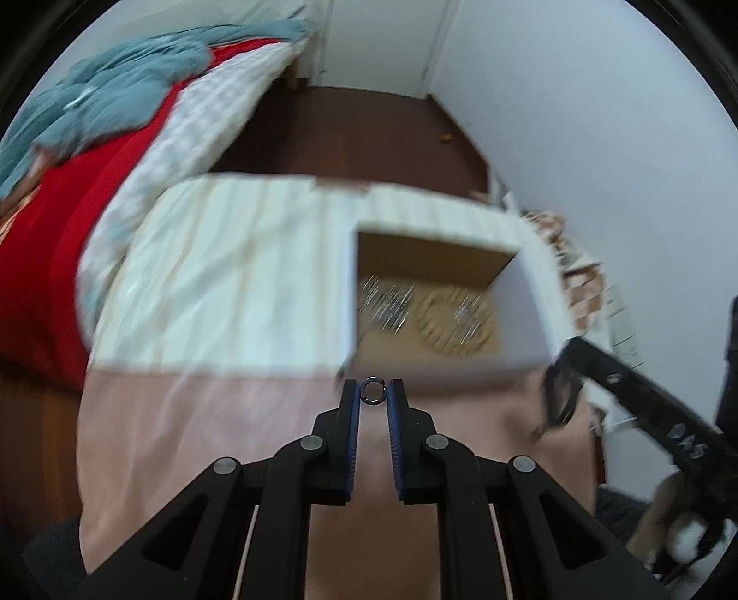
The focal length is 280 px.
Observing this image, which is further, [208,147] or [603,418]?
[603,418]

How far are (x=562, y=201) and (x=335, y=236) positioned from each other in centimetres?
98.0

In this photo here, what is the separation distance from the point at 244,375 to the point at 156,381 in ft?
0.292

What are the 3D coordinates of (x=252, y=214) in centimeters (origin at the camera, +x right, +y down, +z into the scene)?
(-14.1, -11.7, 30.1)

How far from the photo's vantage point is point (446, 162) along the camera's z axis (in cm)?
131.7

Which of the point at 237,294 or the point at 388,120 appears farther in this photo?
the point at 388,120

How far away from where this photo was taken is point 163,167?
1.002 feet

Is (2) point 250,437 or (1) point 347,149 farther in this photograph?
(1) point 347,149

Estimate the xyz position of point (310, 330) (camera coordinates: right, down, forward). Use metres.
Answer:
(-0.055, 0.015, 0.253)

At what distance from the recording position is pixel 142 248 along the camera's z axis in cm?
24.8

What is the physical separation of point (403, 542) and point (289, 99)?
2125mm

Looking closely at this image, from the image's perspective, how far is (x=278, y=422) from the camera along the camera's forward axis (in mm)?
209

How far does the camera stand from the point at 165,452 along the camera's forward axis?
0.169m

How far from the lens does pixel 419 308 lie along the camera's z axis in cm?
28.3

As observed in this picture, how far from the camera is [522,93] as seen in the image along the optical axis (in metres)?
0.864

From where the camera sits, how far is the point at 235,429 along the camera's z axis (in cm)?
19.7

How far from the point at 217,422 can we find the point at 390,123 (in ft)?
5.831
